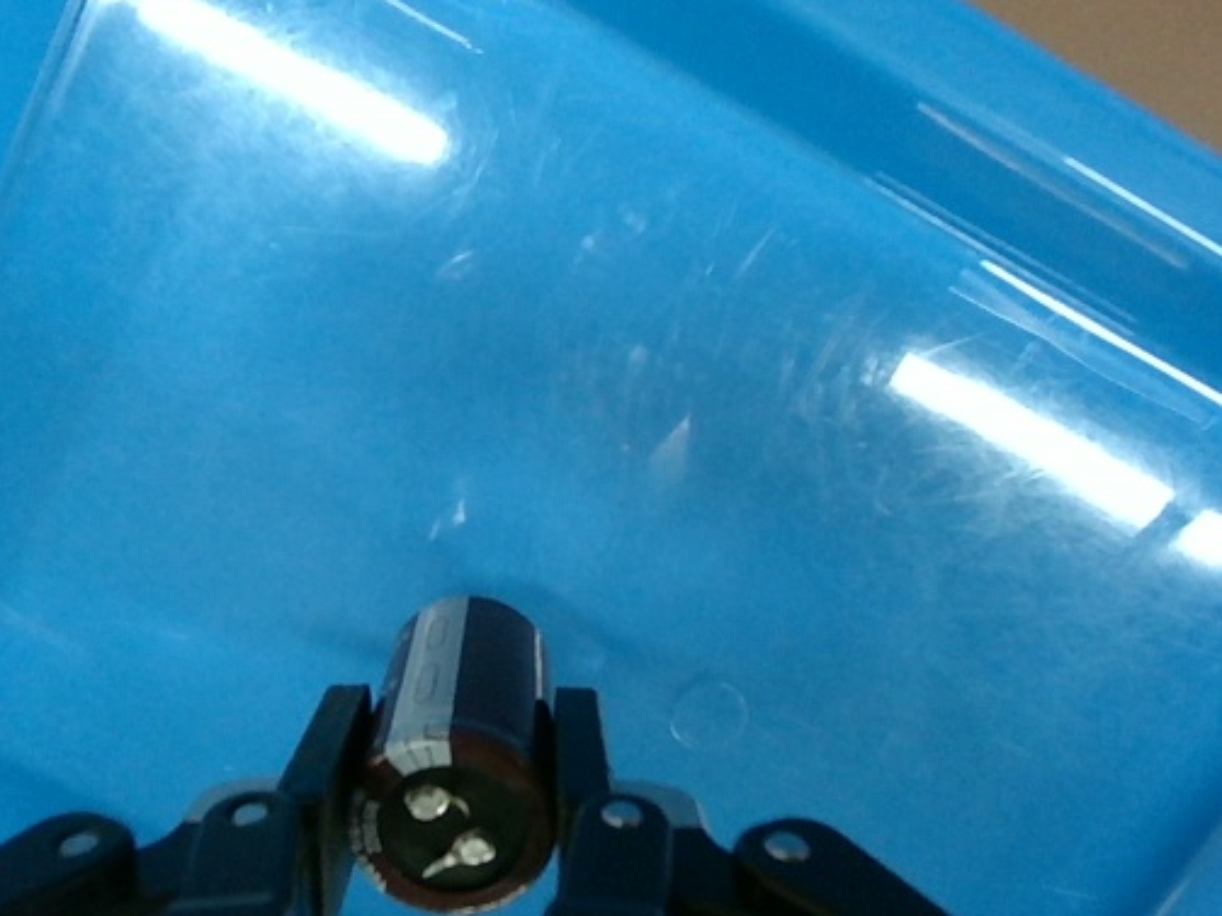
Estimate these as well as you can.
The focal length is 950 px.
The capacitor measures 1 in across.
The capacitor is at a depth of 5 in.
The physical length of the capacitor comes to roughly 2 in.
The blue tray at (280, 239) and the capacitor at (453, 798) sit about 4 in from each other.
